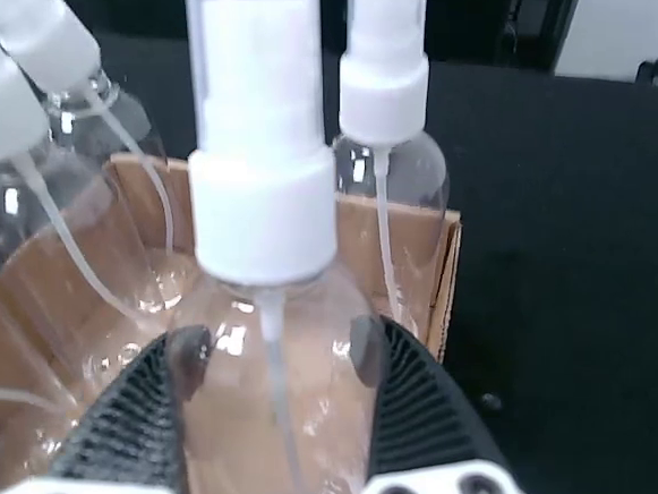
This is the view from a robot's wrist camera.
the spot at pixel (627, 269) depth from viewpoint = 23.3 cm
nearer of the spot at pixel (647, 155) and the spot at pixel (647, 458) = the spot at pixel (647, 458)
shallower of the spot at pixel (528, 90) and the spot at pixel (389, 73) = the spot at pixel (389, 73)
